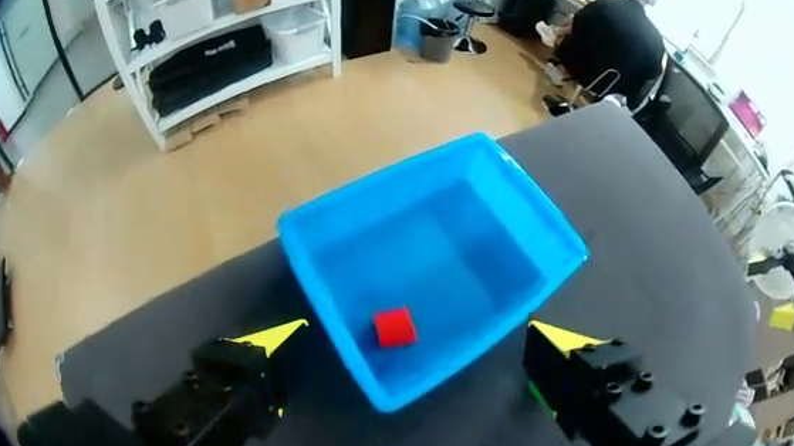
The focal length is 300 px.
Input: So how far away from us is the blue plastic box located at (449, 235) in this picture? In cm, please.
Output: approx. 31.3 cm
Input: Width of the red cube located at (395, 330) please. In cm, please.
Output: approx. 2.9 cm
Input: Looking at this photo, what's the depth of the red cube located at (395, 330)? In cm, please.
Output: approx. 22.5 cm
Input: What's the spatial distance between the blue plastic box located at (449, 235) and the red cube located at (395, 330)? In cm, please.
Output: approx. 12.4 cm
